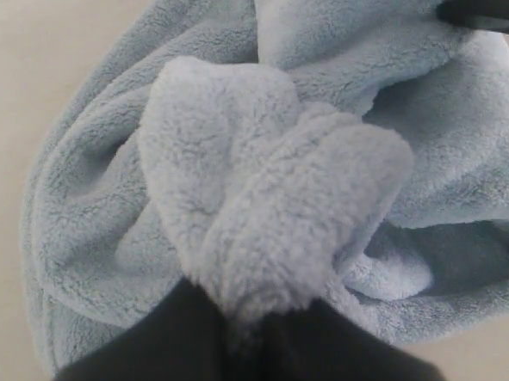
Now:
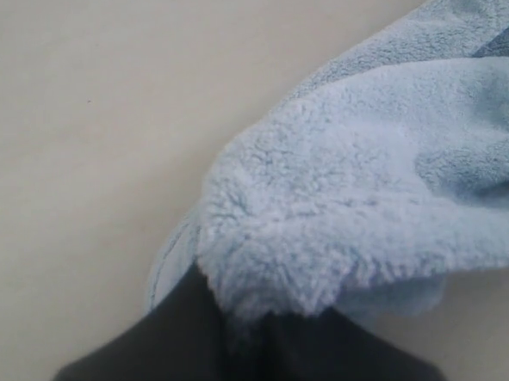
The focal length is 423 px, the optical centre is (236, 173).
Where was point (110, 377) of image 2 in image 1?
on the gripper
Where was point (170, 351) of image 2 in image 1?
on the gripper
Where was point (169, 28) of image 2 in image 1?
out of view
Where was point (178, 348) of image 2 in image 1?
on the gripper
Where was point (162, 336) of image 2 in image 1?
on the gripper
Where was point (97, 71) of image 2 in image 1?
out of view
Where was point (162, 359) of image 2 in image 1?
on the gripper
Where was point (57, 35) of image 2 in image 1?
out of view
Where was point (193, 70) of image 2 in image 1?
out of view
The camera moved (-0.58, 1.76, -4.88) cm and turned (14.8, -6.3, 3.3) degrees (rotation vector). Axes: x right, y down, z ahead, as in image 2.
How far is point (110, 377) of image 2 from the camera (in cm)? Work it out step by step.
Same point in image 1: it moves with the camera, so can't triangulate
Estimated depth ≈ 5.2 cm
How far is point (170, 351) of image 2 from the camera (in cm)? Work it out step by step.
Same point in image 1: it moves with the camera, so can't triangulate
Estimated depth ≈ 6.1 cm
